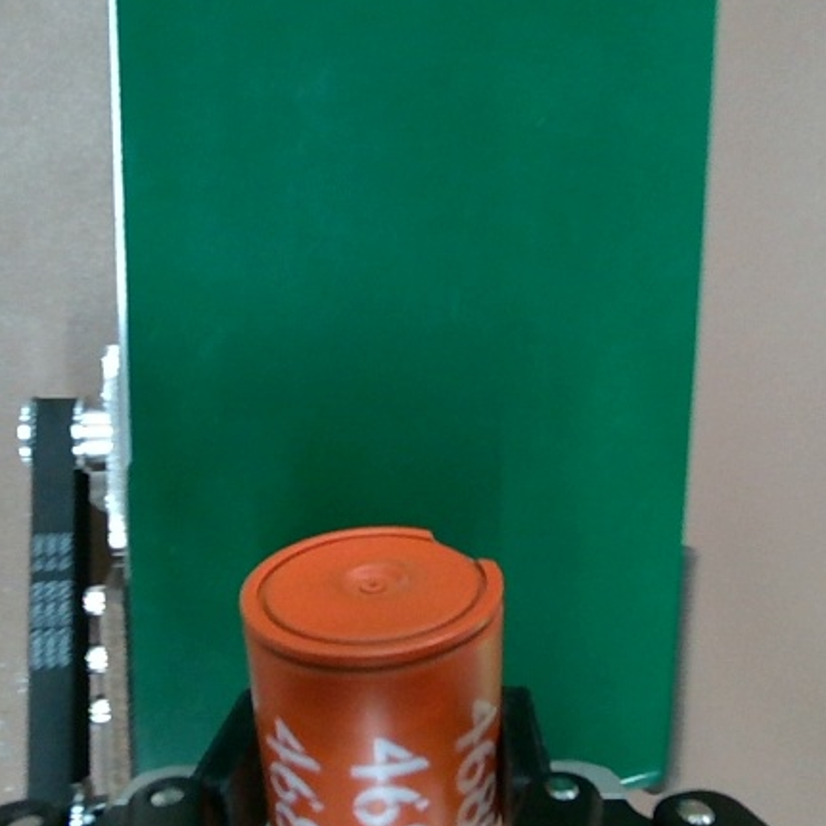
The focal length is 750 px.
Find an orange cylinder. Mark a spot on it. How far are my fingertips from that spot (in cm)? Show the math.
Where the fingertips would meet: pixel (386, 728), depth ≈ 16.4 cm
Orange cylinder: pixel (374, 625), depth ≈ 12.4 cm
Forward = object depth - fingertip depth = 12.4 - 16.4 = -4.0 cm
Right of the fingertips ≈ 0.1 cm
Down from the fingertips ≈ -3.3 cm
Straight-line distance = √(forward² + right² + down²) = √((-4.0)² + 0.1² + (-3.3)²) = 5.2 cm
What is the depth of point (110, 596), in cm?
17.8
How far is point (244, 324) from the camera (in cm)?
17.4
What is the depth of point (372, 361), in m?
0.184
